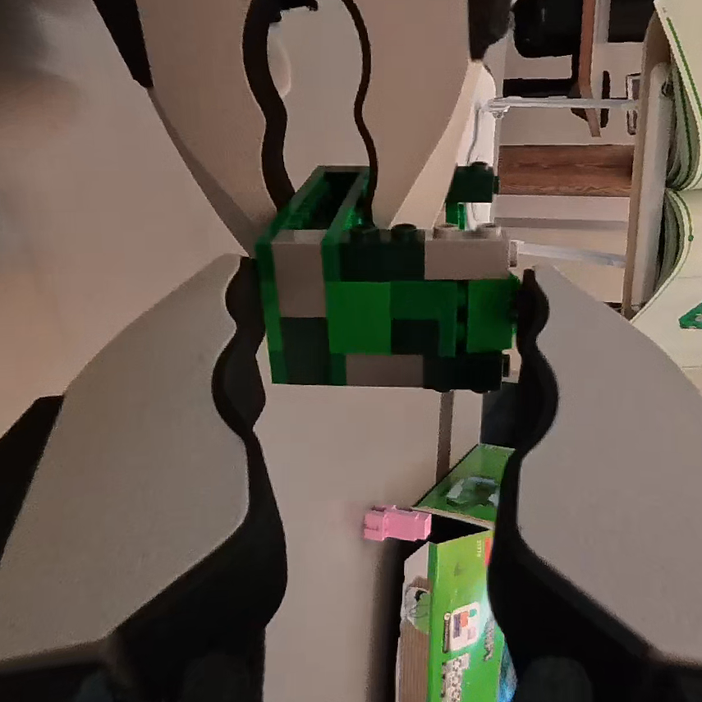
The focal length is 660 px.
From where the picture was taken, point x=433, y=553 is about 457 mm away.
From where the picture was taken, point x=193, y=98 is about 140 mm away.
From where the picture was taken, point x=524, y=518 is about 74 mm away.
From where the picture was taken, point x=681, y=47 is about 429 mm away.
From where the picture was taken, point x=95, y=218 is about 196 mm away.
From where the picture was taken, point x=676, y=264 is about 504 mm away.
